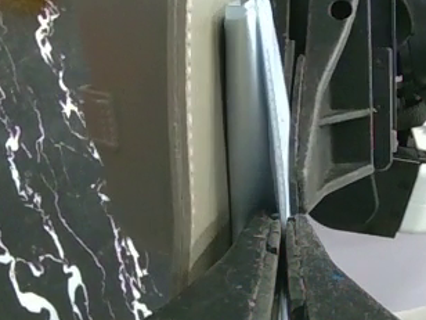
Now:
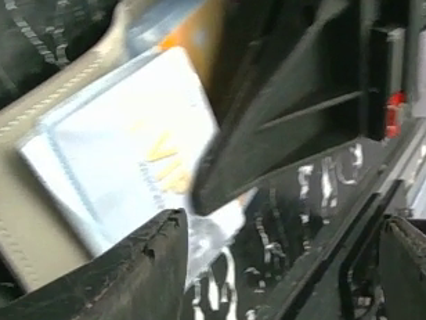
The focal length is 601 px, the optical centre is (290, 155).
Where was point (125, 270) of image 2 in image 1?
on the gripper
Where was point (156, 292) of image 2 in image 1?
on the gripper
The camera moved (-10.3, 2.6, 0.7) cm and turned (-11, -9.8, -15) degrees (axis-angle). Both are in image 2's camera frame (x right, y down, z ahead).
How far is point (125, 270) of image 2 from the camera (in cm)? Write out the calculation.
Same point in image 1: it moves with the camera, so can't triangulate
Depth by eye: about 10.2 cm
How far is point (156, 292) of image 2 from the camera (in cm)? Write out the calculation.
Same point in image 1: it moves with the camera, so can't triangulate
Depth by eye: about 11.4 cm
